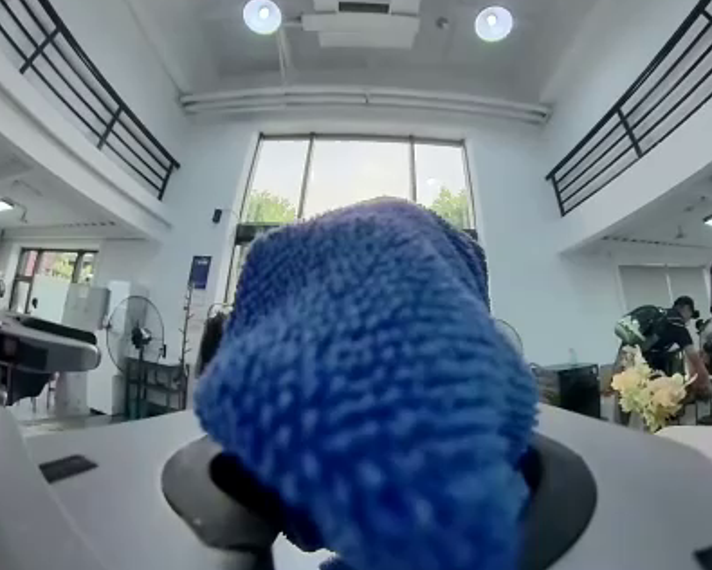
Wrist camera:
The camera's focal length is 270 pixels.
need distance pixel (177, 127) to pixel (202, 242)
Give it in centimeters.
215.4 cm
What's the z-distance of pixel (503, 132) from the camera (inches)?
146.7 in
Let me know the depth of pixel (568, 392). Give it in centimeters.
221.1 cm
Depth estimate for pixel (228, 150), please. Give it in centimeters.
379.6 cm
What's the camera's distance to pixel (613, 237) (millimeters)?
3127 mm
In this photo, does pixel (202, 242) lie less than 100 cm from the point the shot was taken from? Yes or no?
no
